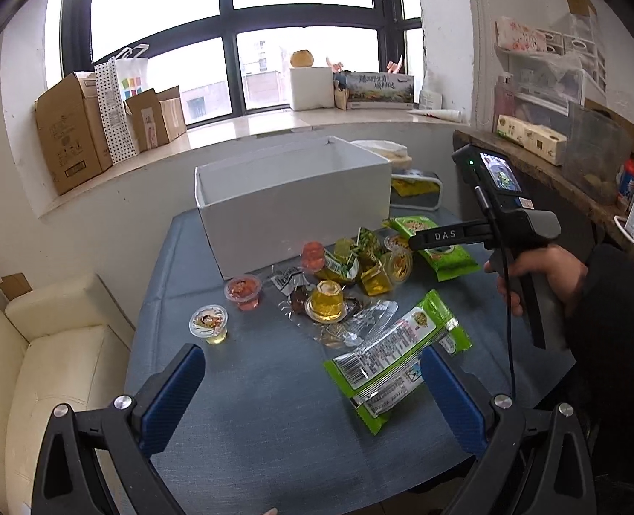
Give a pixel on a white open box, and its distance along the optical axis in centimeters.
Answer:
[294, 196], 33.5 centimeters

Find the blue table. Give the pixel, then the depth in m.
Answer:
(251, 401), 0.222 m

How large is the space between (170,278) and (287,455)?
1.043ft

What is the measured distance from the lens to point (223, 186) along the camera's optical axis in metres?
0.48

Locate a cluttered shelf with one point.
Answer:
[567, 158]

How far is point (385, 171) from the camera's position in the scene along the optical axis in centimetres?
37.4

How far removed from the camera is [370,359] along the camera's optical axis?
0.712 ft

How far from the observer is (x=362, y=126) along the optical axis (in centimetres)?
63.1

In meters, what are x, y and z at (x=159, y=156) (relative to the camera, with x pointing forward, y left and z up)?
(0.576, 0.421, 0.278)

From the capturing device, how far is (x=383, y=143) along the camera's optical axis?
49.5 centimetres

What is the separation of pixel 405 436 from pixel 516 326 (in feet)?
0.67

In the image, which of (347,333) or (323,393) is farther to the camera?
(347,333)

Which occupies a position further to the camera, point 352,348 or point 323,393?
point 352,348

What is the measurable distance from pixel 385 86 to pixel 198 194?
0.87m

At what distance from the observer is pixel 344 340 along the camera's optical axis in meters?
0.27

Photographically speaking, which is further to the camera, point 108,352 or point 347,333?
point 108,352

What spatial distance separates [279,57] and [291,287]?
1092mm

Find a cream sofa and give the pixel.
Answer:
(34, 358)

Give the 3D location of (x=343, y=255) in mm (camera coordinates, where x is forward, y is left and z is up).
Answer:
(350, -36, 3)

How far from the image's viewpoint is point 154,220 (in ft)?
2.02

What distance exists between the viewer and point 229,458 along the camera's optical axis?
174mm
